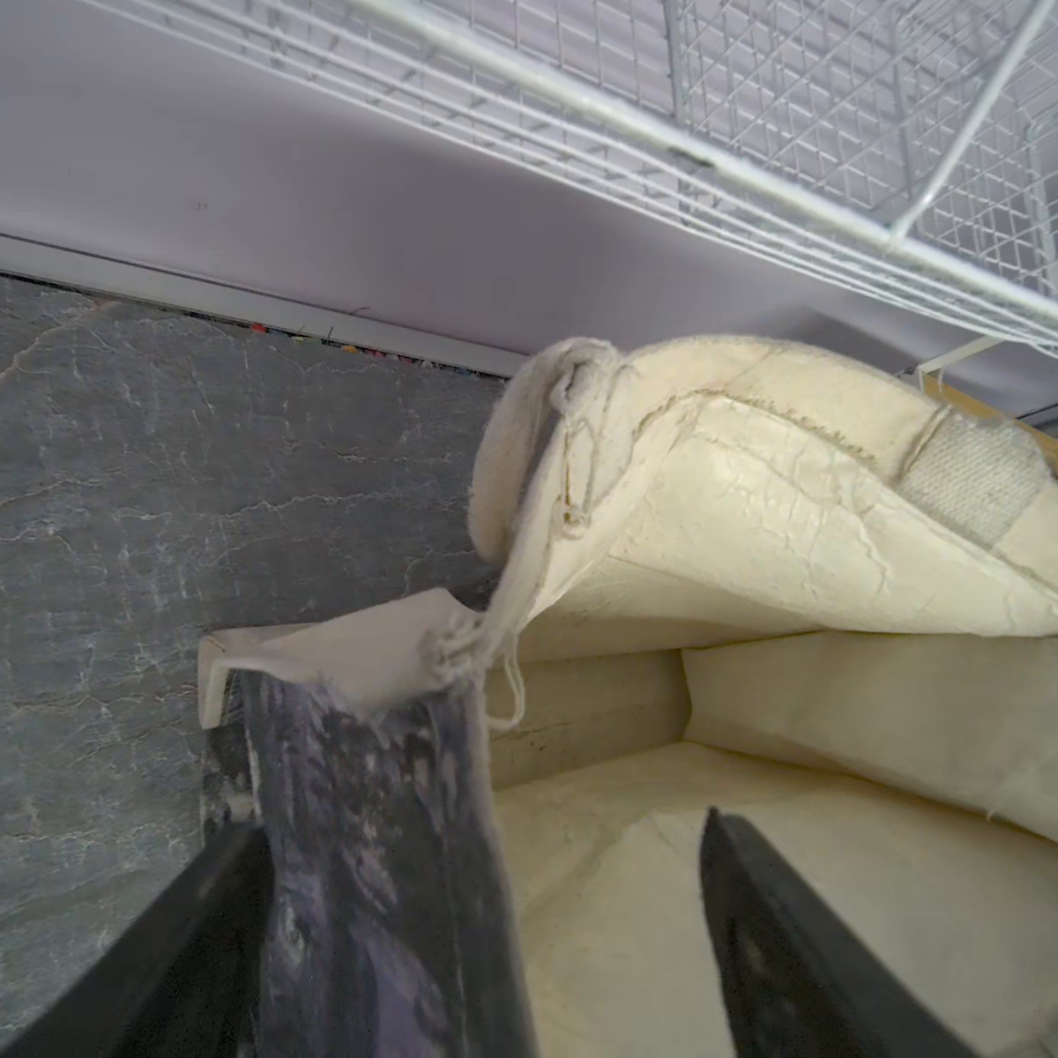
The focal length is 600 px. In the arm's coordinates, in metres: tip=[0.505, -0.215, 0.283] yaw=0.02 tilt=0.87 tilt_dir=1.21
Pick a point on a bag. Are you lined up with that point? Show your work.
Bag: at (1041, 755)
Where the gripper would land if lowered straight down: (266, 774)
Gap right in the picture ≈ 0.270 m
Gap up in the picture ≈ 0.010 m
Picture right, in the arm's axes = (cos(yaw), sin(yaw)) = (cos(0.02), sin(0.02)) = (1.000, 0.020)
Picture up, in the arm's axes = (-sin(yaw), cos(yaw)) = (-0.020, 1.000)
Move = gap right × picture right + gap up × picture up = 0.270 × (1.000, 0.020) + 0.010 × (-0.020, 1.000) = (0.270, 0.015) m
Target = tip + move = (0.505, -0.215) + (0.270, 0.015) = (0.775, -0.200) m
Length of the move = √(0.270² + 0.015²) = 0.270 m
Lined up (within 0.02 m)? 0.270 ≥ 0.02, so no
